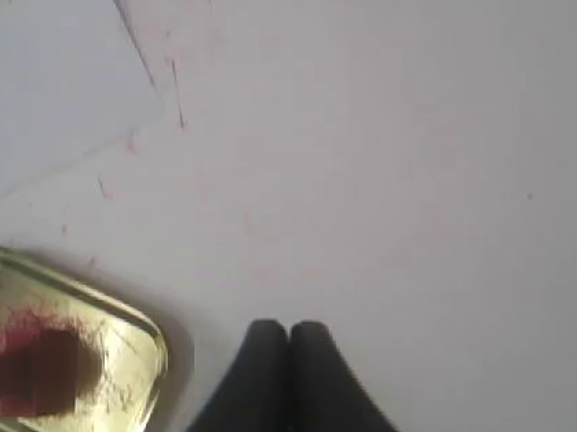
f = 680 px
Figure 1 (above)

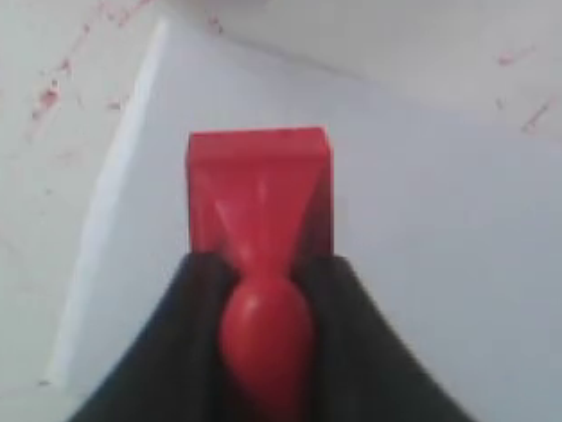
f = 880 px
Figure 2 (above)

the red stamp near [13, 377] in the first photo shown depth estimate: 29.3 cm
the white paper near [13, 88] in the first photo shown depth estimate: 37.0 cm
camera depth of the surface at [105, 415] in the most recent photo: 8.3 cm
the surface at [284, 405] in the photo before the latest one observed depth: 9.9 cm
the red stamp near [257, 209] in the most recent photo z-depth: 11.2 cm
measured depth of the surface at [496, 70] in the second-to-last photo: 30.8 cm
